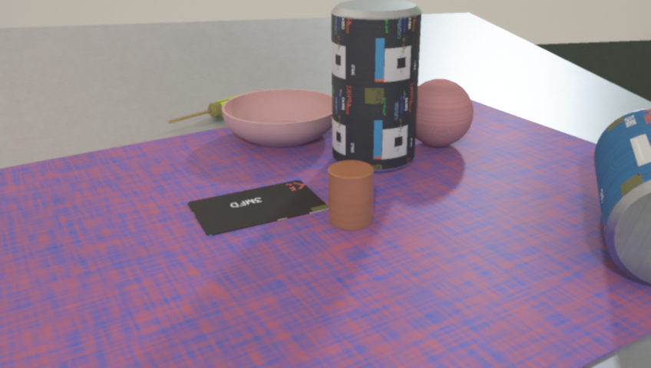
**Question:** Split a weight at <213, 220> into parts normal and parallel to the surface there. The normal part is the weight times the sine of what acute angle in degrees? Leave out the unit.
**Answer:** 90

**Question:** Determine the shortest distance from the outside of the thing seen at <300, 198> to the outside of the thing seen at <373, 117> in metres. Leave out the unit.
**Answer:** 0.038

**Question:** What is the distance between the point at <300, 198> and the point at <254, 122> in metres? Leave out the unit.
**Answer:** 0.099

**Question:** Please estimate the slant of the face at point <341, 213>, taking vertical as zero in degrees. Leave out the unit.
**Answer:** 0

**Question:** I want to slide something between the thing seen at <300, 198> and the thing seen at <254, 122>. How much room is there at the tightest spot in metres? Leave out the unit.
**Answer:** 0.056

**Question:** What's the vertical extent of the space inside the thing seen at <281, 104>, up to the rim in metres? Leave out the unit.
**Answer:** 0.026

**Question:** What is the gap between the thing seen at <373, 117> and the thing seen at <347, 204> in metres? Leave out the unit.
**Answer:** 0.061

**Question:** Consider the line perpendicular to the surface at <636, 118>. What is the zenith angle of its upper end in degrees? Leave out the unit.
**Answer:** 24

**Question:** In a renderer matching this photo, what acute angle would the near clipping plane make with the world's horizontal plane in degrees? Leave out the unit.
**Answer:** 66

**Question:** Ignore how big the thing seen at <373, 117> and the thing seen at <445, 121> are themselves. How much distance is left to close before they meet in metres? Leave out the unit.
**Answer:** 0.004

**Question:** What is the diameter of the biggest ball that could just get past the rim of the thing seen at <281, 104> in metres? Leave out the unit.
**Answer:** 0.100

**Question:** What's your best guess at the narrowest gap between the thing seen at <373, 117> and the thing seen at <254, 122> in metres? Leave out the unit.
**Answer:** 0.013

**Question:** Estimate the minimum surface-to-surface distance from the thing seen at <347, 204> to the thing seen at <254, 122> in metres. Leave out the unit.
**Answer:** 0.109

